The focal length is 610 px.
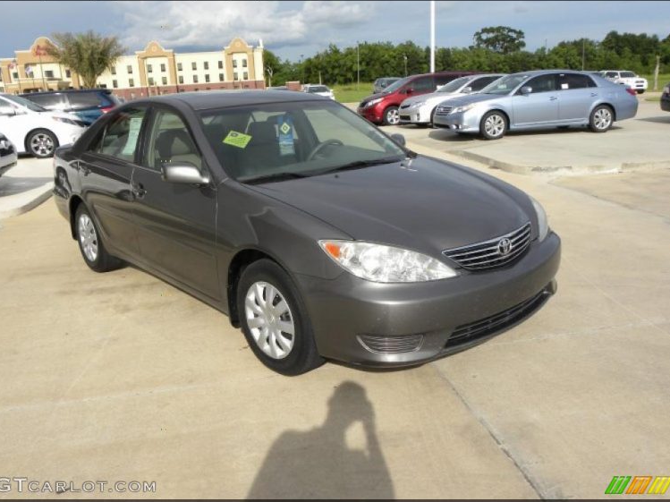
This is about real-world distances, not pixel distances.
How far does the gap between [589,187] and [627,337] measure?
5.34 meters

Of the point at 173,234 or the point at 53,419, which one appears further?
the point at 173,234

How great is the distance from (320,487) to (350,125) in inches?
120

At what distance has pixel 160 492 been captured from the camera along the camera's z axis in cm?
267

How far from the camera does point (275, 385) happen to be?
138 inches

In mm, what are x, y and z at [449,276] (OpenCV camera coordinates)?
(586, 133, 3134)

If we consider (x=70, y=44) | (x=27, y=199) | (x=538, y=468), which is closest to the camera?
(x=538, y=468)

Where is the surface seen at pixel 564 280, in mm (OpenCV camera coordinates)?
(1864, 239, 4962)

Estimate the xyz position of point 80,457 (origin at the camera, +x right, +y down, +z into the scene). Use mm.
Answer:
(-1213, 983, 2934)

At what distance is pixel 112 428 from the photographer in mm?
3177

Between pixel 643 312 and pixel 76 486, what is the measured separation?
3.68 meters

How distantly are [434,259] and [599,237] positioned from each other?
3.71 metres

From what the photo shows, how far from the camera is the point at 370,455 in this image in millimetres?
2833

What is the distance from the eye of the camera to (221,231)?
12.2 feet

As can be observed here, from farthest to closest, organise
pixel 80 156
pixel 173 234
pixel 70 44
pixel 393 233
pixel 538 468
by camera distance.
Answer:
1. pixel 70 44
2. pixel 80 156
3. pixel 173 234
4. pixel 393 233
5. pixel 538 468

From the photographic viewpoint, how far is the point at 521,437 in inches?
114

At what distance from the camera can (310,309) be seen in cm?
320

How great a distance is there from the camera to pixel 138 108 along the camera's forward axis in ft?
15.9

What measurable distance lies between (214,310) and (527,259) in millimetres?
2369

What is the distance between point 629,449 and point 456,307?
100cm

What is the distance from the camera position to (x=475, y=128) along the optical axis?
14.5 meters

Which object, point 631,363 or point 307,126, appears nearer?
point 631,363

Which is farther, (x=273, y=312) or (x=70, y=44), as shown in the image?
(x=70, y=44)
